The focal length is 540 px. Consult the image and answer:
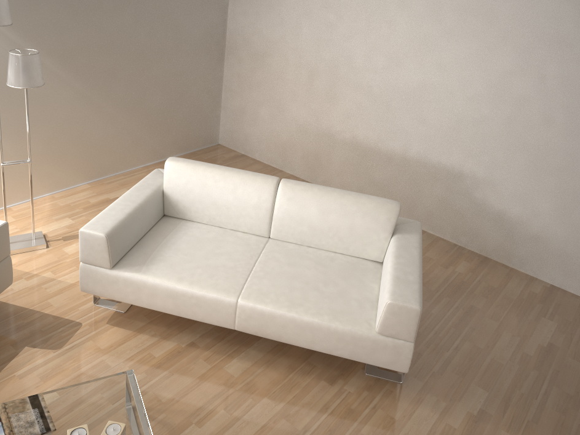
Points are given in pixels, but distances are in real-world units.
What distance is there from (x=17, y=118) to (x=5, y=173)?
419 mm

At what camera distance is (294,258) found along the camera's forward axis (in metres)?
3.14

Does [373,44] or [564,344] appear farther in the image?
[373,44]

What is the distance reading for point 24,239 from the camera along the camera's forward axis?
3.67 m

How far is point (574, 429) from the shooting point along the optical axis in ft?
9.31

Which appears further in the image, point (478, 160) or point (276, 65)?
point (276, 65)

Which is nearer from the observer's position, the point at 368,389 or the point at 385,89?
the point at 368,389

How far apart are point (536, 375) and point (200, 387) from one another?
183 cm

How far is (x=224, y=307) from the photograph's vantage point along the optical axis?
2.84 meters

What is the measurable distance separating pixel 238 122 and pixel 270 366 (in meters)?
2.98

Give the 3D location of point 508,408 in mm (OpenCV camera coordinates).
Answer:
(1110, 951, 2912)

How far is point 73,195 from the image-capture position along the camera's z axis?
14.2 ft

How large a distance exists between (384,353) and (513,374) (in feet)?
2.93

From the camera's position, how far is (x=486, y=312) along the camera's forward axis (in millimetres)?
3594

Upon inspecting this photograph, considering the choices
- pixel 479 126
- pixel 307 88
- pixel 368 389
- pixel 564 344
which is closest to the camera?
pixel 368 389

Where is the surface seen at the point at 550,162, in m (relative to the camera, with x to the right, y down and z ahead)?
(1.79, -0.37, 3.68)

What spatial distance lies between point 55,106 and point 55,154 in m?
0.39

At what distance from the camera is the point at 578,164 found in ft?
11.7

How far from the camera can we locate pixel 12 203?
13.4 feet

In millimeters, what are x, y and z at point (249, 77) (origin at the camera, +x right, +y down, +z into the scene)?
(-396, -1352, 5094)

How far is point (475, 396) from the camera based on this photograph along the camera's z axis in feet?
9.69

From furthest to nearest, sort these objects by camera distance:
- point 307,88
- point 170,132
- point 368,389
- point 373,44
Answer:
point 170,132 → point 307,88 → point 373,44 → point 368,389

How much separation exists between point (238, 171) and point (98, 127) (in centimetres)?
173
